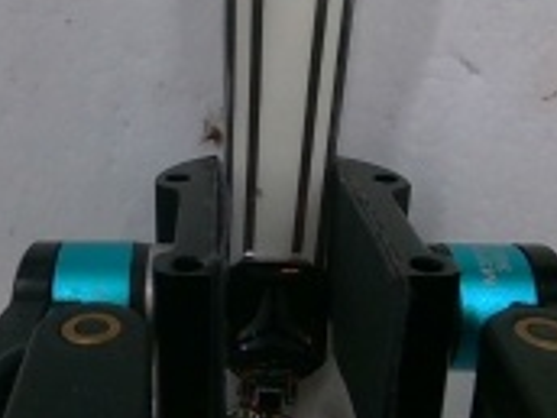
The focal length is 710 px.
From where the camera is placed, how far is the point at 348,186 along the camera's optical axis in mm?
87

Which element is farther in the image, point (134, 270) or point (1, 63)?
point (1, 63)

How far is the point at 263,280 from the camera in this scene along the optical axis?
3.47 inches

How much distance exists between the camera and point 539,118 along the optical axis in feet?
0.36

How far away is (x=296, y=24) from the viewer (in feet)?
0.30

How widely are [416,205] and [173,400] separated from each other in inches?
2.10

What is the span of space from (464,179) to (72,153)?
6.0cm

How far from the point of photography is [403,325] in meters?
0.07

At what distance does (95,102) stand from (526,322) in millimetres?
68

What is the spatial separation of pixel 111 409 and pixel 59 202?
0.06m

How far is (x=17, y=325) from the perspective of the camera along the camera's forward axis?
0.231 feet

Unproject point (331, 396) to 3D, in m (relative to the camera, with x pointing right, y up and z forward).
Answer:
(0.007, -0.027, 0.104)

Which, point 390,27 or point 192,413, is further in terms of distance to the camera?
point 390,27

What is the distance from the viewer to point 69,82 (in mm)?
105

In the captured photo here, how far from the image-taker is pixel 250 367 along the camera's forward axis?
8.9 cm

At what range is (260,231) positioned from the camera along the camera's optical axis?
9.2 centimetres

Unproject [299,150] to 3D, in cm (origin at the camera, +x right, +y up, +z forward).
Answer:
(0.2, 0.8, 9.3)

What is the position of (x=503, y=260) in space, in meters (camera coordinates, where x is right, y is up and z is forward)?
(0.023, -0.005, 0.077)

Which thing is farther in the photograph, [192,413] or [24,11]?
[24,11]

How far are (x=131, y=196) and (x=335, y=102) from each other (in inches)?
1.39
